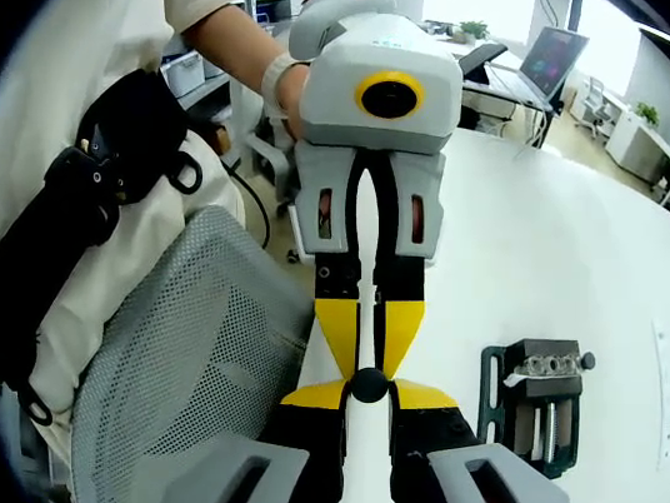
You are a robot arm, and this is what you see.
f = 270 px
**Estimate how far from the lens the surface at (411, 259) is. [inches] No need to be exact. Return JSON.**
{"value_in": 5}

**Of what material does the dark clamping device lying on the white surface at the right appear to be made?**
Metal

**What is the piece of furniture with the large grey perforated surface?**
A mesh-backed chair

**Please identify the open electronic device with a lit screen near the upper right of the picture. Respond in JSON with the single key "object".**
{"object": "laptop"}

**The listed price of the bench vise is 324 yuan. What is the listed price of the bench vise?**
The listed price of the bench vise is 324 yuan.

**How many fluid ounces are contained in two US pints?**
32 US fluid ounces

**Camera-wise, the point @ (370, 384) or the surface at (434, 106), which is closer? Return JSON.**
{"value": "surface at (434, 106)"}

